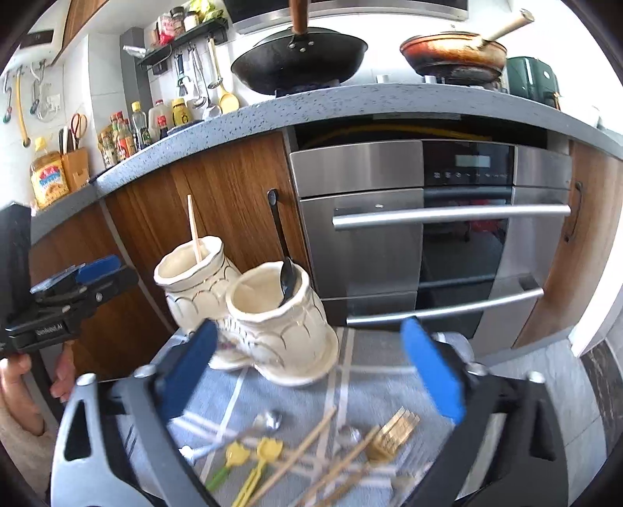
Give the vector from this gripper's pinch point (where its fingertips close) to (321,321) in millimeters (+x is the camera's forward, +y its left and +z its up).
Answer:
(92, -11, -25)

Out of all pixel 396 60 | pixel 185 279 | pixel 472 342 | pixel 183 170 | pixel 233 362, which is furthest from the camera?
pixel 396 60

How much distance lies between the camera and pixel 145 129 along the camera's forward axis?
2.083 ft

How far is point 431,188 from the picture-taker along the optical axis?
33.5cm

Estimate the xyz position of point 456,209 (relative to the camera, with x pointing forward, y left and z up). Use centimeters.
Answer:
(30.5, -22.2, 6.9)

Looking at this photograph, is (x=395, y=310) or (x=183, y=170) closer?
(x=183, y=170)

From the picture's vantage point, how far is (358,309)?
0.49 m

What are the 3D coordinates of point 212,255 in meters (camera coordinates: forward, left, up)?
(0.214, 0.091, 0.000)

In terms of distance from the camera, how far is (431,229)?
372mm

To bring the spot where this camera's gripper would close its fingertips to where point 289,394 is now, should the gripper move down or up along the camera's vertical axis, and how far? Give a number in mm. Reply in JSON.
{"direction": "down", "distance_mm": 119}

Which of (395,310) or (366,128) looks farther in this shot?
(395,310)

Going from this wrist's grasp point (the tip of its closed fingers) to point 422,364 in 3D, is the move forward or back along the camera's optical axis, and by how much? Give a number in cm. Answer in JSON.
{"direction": "back", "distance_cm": 4.1}

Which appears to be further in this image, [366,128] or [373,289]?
[373,289]

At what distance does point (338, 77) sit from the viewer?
0.45 meters

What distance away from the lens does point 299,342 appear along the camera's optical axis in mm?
203

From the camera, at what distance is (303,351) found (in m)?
0.21

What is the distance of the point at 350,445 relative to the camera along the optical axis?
0.566ft

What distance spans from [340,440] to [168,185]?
0.47m

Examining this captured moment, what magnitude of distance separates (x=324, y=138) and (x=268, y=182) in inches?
5.12

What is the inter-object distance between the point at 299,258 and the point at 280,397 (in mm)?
253

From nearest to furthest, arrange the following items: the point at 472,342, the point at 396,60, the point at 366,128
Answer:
the point at 366,128
the point at 472,342
the point at 396,60

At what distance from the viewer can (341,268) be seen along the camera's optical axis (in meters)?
0.44

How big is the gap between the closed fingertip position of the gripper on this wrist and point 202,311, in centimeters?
13.3

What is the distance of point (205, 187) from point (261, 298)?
249 millimetres

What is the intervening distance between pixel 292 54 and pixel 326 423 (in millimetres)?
603

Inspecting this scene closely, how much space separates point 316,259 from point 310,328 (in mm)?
233

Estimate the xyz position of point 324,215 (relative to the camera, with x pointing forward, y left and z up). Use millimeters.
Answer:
(385, -27, 65)
